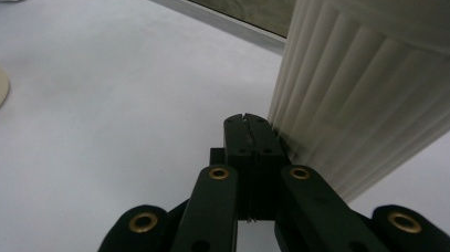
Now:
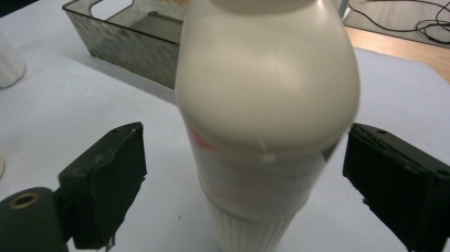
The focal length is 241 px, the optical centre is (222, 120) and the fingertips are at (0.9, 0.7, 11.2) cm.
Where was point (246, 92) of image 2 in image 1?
out of view
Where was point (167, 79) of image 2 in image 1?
[223, 5]
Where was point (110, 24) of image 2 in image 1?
out of view
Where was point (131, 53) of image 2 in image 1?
out of view
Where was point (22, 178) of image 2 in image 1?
[33, 104]
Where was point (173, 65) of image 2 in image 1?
out of view
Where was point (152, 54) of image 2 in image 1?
out of view
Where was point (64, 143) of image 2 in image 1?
[89, 67]
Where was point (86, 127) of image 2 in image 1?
[118, 52]
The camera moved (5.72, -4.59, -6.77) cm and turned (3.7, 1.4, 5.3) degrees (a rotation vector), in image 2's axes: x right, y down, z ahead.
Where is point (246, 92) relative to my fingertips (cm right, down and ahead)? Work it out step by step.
Match in image 1: out of view, so can't triangulate
Depth: about 7.0 cm
Right of the camera = (x - centre x) * depth / focal length = (246 - 222) * 7.0 / 241 = 0.7 cm
Down from the camera = (y - centre y) * depth / focal length = (92 - 120) * 7.0 / 241 = -0.8 cm
Offset = (right, down, depth) - fingertips = (0.7, -0.8, 7.0) - (0.9, 0.7, 11.2) = (-0.2, -1.5, -4.2) cm
Would closing now pinch that exact spot? no
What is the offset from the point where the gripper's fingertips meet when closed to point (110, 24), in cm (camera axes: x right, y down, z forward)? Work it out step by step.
Match in image 1: out of view, so can't triangulate
Depth: about 27.9 cm
Right of the camera: about -13.2 cm
Down from the camera: about -11.1 cm
Offset = (right, down, depth) - fingertips = (-13.2, -11.1, 27.9) - (0.9, 0.7, 11.2) = (-14.1, -11.8, 16.7) cm
Would closing now pinch that exact spot? no
